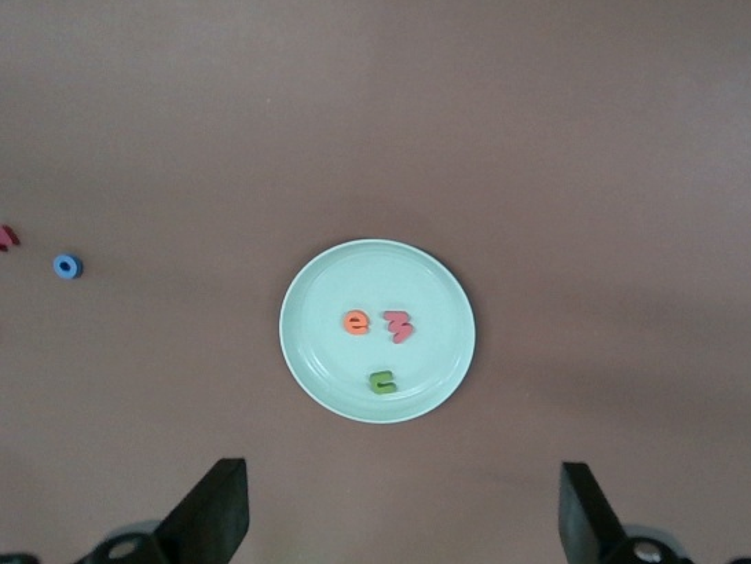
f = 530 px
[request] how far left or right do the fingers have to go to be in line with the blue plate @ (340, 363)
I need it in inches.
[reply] Just about 3.8 inches to the left.
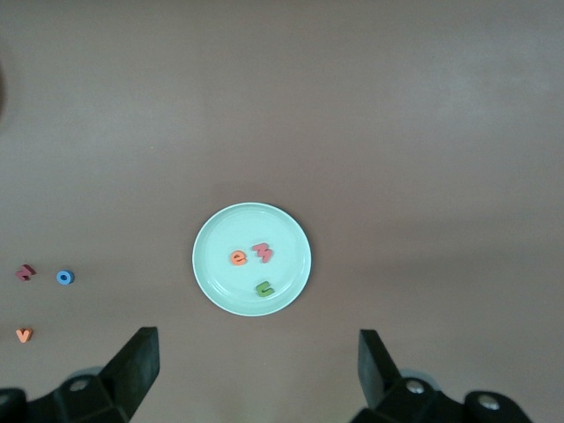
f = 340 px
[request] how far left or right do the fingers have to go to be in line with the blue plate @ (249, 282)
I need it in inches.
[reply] Just about 1.8 inches to the left.
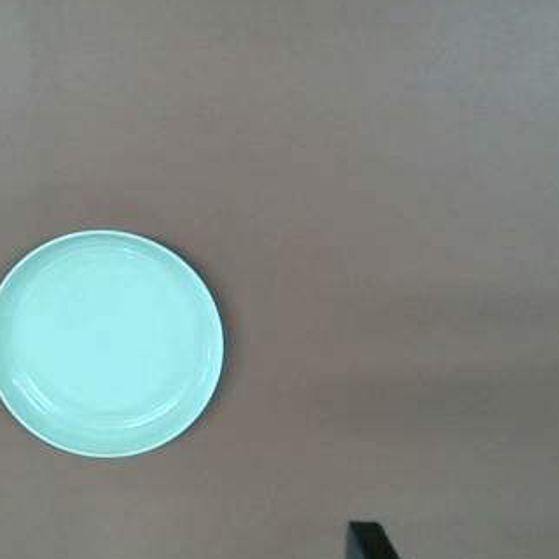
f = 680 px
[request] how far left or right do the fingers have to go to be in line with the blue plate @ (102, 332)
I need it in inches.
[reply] Just about 2.7 inches to the left.
